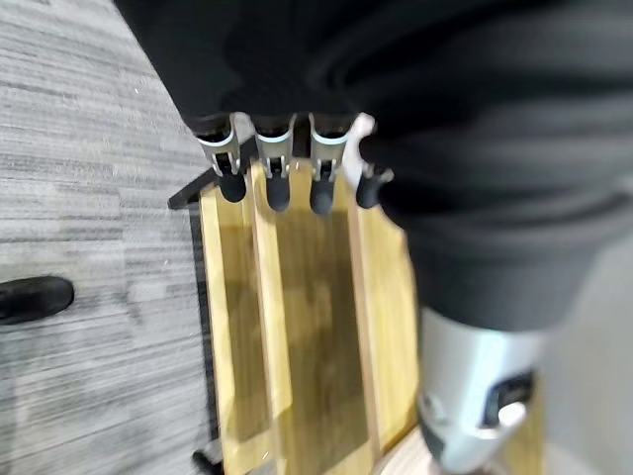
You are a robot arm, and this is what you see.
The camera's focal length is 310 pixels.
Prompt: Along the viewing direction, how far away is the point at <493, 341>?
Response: Close to 6.8 centimetres.

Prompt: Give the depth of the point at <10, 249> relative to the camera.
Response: It's roughly 47.8 centimetres from the lens.

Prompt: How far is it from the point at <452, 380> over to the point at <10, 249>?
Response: Around 66.2 centimetres.

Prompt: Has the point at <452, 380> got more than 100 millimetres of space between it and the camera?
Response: Nope

